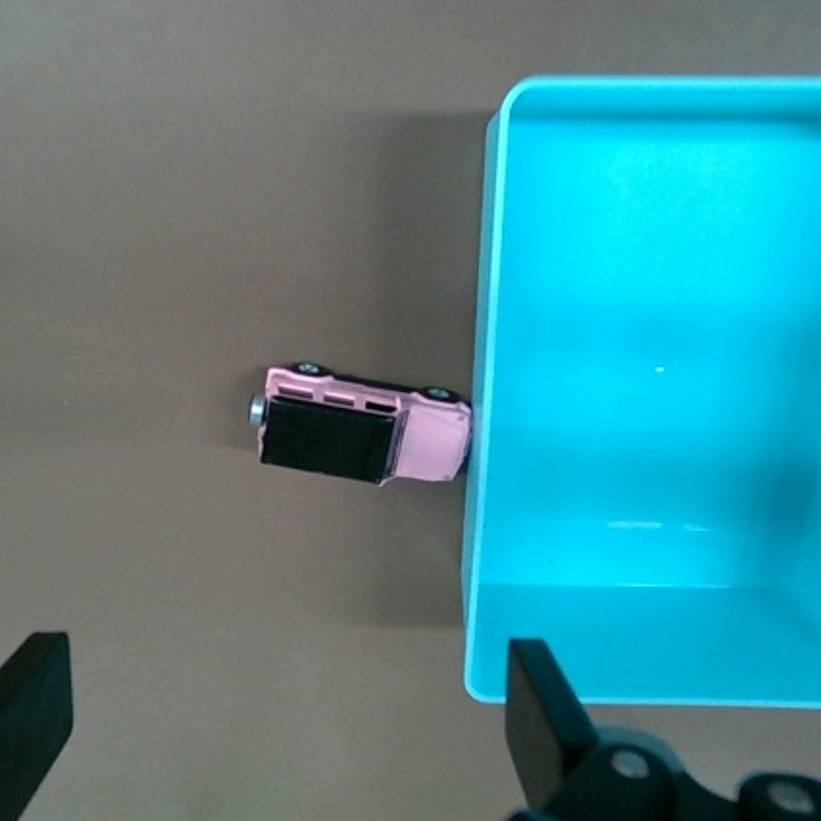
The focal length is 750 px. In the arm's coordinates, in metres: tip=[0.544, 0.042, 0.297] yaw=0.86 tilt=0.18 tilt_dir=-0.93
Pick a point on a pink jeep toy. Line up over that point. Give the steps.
Pink jeep toy: pixel (347, 425)
Where the gripper would land: (341, 334)
Offset right in the picture ≈ 0.005 m
Offset up in the picture ≈ -0.041 m
Picture right, in the arm's axes = (cos(yaw), sin(yaw)) = (cos(0.86), sin(0.86)) = (0.652, 0.758)
Picture up, in the arm's axes = (-sin(yaw), cos(yaw)) = (-0.758, 0.652)
Move = offset right × picture right + offset up × picture up = 0.005 × (0.652, 0.758) + (-0.041) × (-0.758, 0.652) = (0.034, -0.023) m
Target = tip + move = (0.544, 0.042) + (0.034, -0.023) = (0.578, 0.019) m
Length of the move = √(0.034² + (-0.023)²) = 0.041 m
Lined up before the move (within 0.02 m)? 0.041 ≥ 0.02, so no
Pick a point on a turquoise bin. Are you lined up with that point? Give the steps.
Turquoise bin: pixel (714, 464)
Where the gripper would land: (341, 334)
Offset right in the picture ≈ 0.235 m
Offset up in the picture ≈ -0.085 m
Picture right, in the arm's axes = (cos(yaw), sin(yaw)) = (cos(0.86), sin(0.86)) = (0.652, 0.758)
Picture up, in the arm's axes = (-sin(yaw), cos(yaw)) = (-0.758, 0.652)
Move = offset right × picture right + offset up × picture up = 0.235 × (0.652, 0.758) + (-0.085) × (-0.758, 0.652) = (0.218, 0.123) m
Target = tip + move = (0.544, 0.042) + (0.218, 0.123) = (0.762, 0.165) m
Length of the move = √(0.218² + 0.123²) = 0.250 m
Lined up (within 0.02 m)? 0.250 ≥ 0.02, so no
